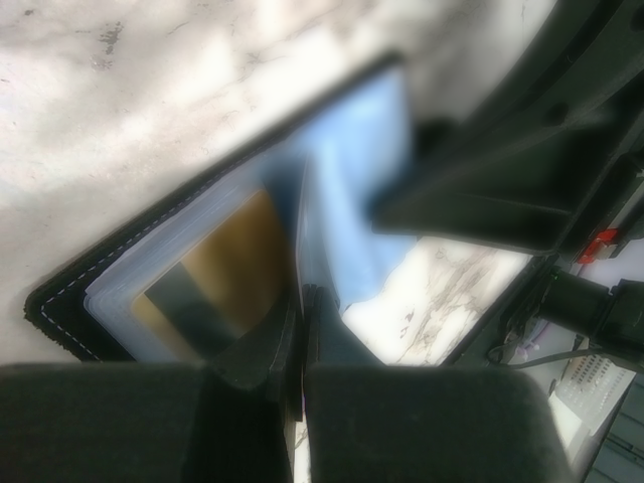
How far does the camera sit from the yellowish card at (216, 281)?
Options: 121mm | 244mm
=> 121mm
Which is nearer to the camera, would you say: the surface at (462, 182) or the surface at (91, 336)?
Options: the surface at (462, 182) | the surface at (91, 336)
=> the surface at (91, 336)
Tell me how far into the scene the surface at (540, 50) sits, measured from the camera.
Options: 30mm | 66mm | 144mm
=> 144mm
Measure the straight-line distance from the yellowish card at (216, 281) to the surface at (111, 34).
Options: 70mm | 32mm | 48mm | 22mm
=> 70mm
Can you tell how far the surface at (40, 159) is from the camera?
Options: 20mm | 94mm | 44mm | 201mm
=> 94mm
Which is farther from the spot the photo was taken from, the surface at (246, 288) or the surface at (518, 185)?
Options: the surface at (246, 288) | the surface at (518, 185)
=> the surface at (518, 185)
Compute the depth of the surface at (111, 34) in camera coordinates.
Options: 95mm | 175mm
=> 95mm
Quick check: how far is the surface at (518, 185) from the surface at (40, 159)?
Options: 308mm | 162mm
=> 162mm
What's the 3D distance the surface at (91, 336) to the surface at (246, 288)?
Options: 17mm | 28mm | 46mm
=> 46mm
